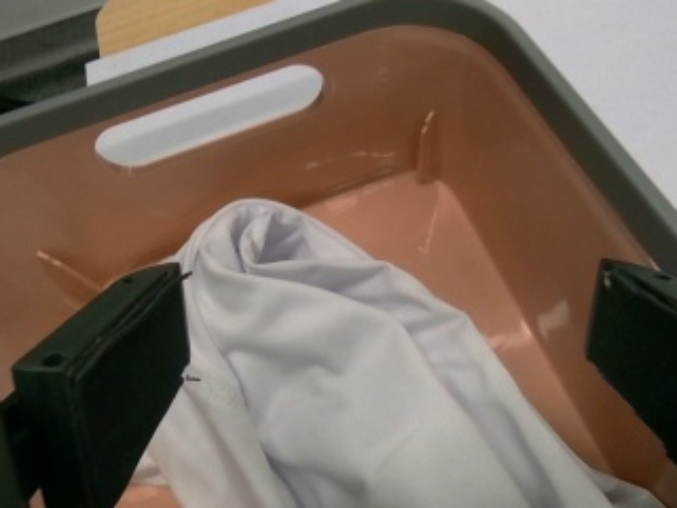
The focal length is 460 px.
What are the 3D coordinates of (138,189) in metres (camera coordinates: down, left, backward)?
(-0.025, 0.078, -0.179)

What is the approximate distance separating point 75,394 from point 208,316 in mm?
79

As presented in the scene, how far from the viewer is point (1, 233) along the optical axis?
0.512ft

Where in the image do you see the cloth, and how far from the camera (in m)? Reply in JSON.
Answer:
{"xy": [343, 350], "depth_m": 0.134}

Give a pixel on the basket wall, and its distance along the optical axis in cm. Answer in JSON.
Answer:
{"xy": [354, 106], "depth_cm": 17.9}

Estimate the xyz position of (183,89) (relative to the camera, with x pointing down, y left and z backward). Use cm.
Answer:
(-5.4, 5.1, -15.0)

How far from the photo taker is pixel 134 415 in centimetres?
7.2

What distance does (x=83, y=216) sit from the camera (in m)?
0.176

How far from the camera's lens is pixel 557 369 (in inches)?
6.72

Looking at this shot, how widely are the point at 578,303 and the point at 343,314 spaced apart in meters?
0.075

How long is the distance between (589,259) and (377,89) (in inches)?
3.76

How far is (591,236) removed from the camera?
0.129m

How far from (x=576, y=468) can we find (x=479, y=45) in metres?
0.126

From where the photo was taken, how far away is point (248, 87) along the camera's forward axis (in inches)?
10.20

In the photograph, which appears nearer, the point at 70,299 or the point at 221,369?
the point at 221,369

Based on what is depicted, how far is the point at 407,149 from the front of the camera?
0.668 ft

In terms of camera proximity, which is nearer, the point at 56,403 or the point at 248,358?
the point at 56,403

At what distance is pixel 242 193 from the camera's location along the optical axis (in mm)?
202

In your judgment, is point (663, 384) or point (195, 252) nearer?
point (663, 384)
